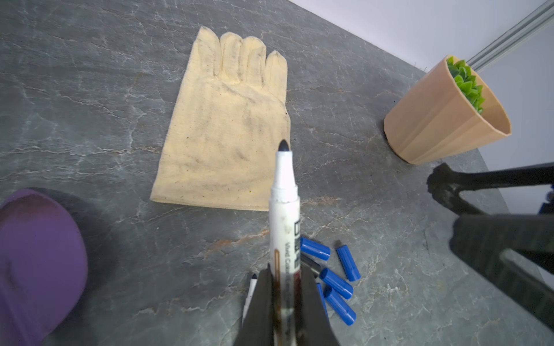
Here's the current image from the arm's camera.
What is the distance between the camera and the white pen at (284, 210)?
3.1 inches

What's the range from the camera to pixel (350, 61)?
16.4 inches

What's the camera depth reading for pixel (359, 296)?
8.6 inches

